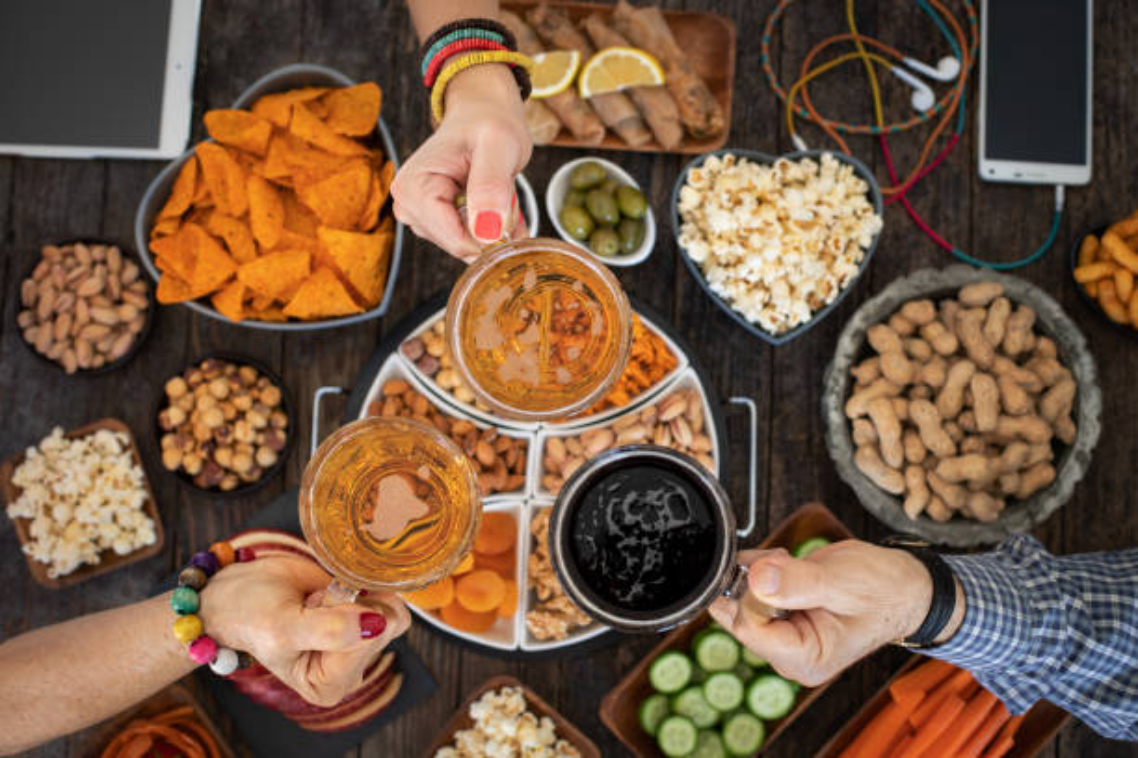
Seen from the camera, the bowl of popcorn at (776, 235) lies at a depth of 28.6in.
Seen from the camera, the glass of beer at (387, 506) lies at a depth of 22.4in.
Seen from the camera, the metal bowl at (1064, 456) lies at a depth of 28.5in.
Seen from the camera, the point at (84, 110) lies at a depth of 30.7in.
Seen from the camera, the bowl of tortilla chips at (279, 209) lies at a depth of 28.1in.
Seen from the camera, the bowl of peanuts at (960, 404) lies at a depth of 29.1in.
